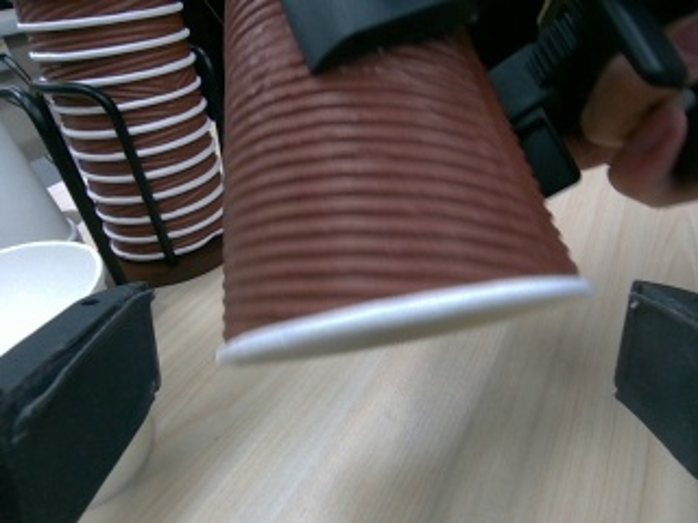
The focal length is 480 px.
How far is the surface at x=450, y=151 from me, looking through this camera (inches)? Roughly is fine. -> 3 in.
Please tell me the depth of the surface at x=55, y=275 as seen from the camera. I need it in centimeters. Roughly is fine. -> 19 cm.
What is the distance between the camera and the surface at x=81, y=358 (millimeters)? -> 78 mm.
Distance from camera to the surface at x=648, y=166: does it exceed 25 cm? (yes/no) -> No.
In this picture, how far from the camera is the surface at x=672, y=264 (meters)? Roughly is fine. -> 0.28 m.
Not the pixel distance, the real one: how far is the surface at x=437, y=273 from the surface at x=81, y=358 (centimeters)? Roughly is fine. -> 6 cm.
